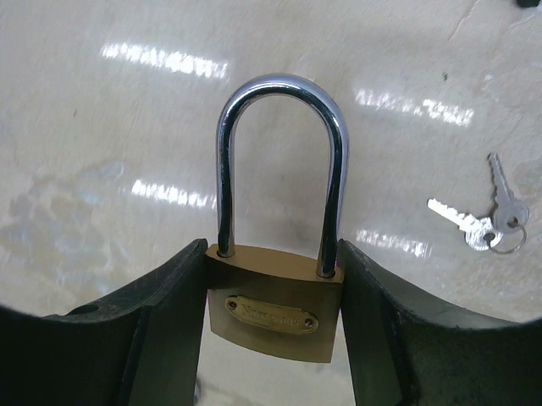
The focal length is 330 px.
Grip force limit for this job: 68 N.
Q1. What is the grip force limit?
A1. The grip force limit is 68 N.

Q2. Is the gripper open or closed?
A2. The gripper is closed around the padlock's body.

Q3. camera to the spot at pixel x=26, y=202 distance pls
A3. Approximately 215 millimeters

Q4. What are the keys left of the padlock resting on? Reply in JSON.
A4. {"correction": "The keys are to the right of the padlock, not the left.", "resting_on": "a pale, shiny surface"}

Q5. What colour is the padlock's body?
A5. The padlock's body is a brass gold colour.

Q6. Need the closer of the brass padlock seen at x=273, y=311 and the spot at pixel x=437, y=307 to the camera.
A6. The spot at pixel x=437, y=307

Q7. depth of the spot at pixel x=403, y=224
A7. Approximately 189 millimeters

